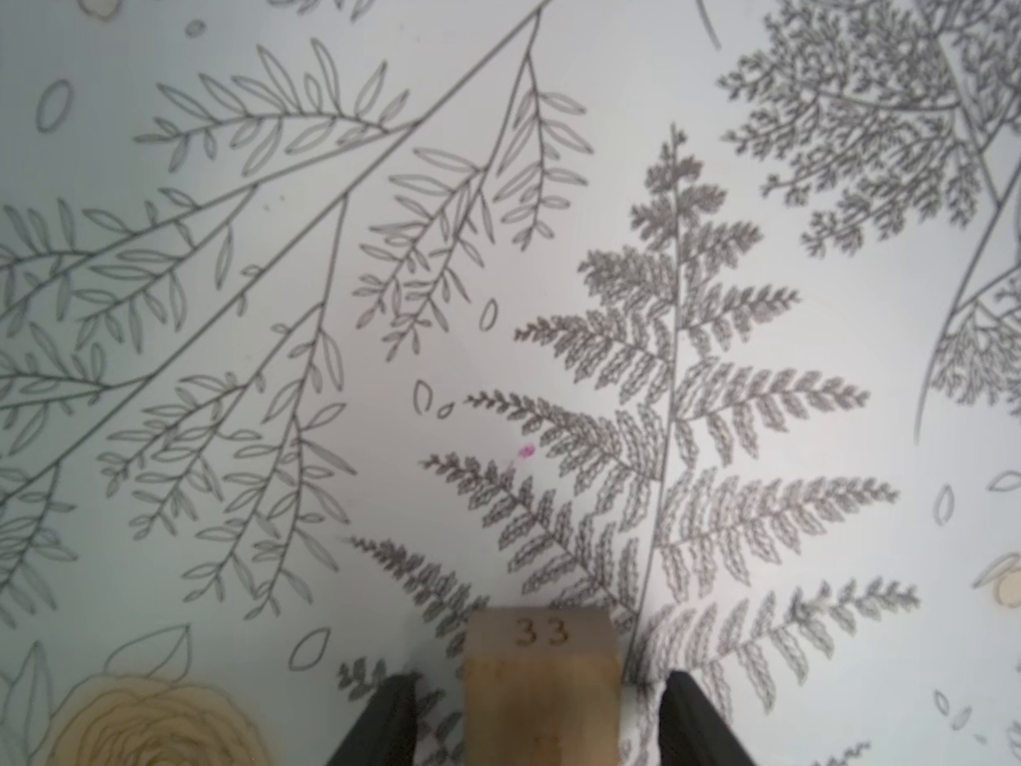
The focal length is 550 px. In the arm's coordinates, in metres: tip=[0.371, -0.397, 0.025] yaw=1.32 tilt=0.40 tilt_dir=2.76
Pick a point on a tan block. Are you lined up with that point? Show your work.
Tan block: at (542, 750)
Going straight down, the gripper lands at: (529, 698)
Error right in the image ≈ 0.001 m
Error up in the image ≈ -0.002 m
Image right, in the arm's axes = (cos(yaw), sin(yaw)) = (cos(1.32), sin(1.32)) = (0.248, 0.969)
Image up, in the arm's axes = (-sin(yaw), cos(yaw)) = (-0.969, 0.248)
Move = error right × image right + error up × image up = 0.001 × (0.248, 0.969) + (-0.002) × (-0.969, 0.248) = (0.002, 0.000) m
New position = tip + move = (0.371, -0.397) + (0.002, 0.000) = (0.373, -0.397) m
Length of the move = √(0.002² + 0.000²) = 0.002 m
Lined up (within 0.02 m)? 0.002 < 0.02, so yes
